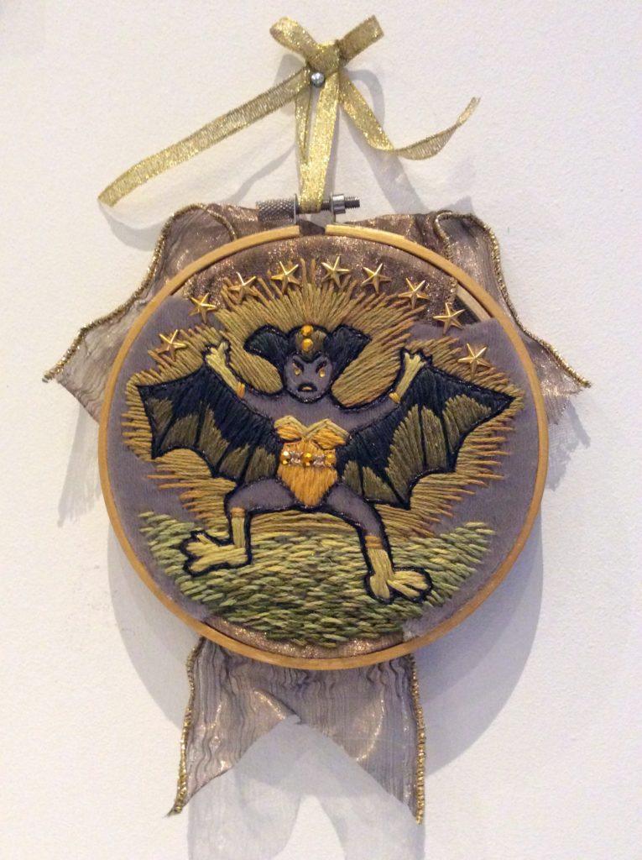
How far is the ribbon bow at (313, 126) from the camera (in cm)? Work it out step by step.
Edges: (99, 200), (476, 100)
Actual span ≈ 12.4 cm
Span in pixels = sqrt((476 - 99)^2 + (200 - 100)^2) = 390 px
Focal length ≈ 790 px
Distance from the camera = focal length * actual span / span in pixels = 790 * 12.4 / 390 = 25.1 cm
